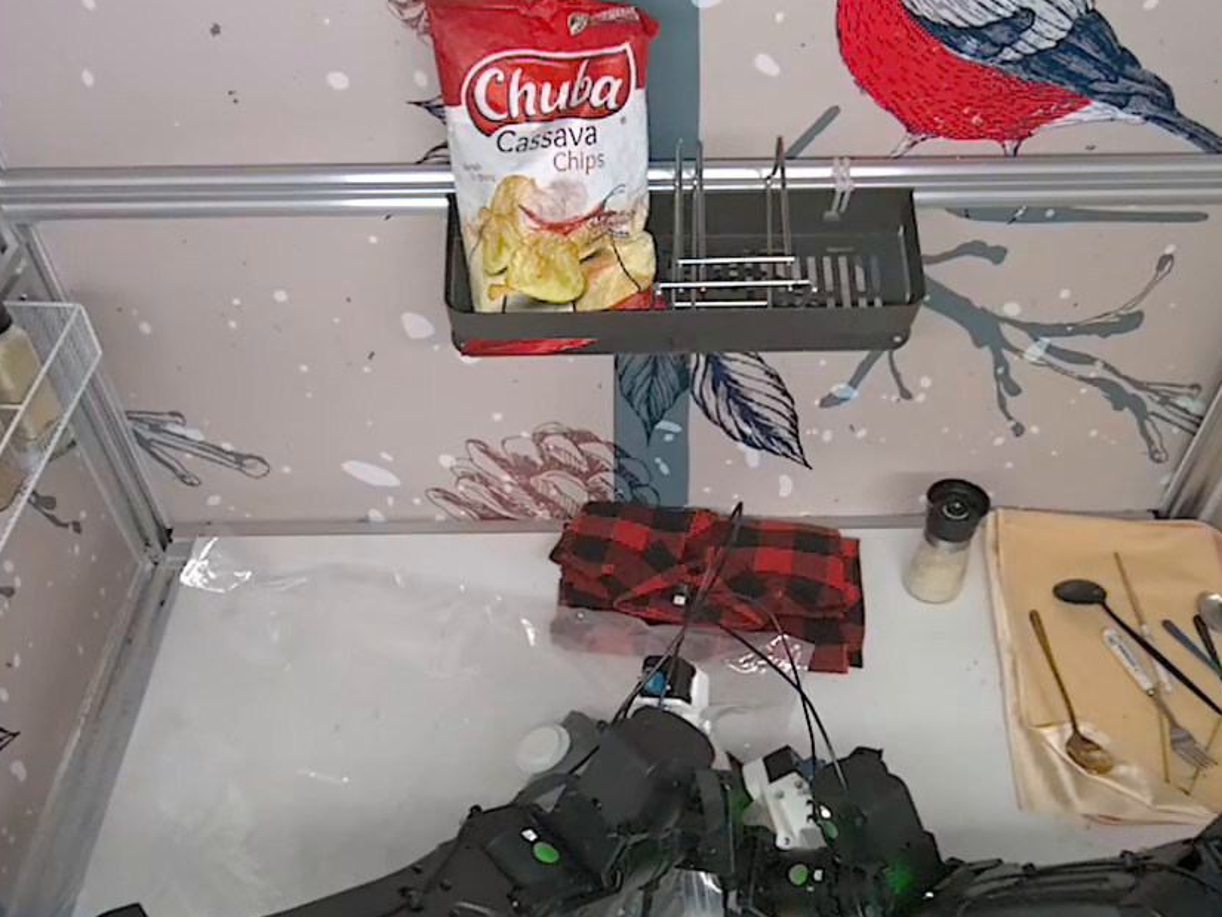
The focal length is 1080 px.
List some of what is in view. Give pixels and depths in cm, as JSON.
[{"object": "black ladle spoon", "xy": [1079, 593], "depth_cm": 115.6}, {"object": "gold spoon", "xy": [1086, 753], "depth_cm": 101.8}, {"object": "white handled fork", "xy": [1129, 658], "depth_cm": 109.2}, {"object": "glass shaker black lid", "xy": [942, 563], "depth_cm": 113.9}, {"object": "Chuba cassava chips bag", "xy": [554, 147], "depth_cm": 82.6}]
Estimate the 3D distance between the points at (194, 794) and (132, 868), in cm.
8.4
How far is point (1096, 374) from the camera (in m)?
1.169
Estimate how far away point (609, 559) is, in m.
1.163
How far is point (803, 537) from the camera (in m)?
1.196
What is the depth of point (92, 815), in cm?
102.9
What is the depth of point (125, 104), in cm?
92.5
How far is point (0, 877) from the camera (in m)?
0.986
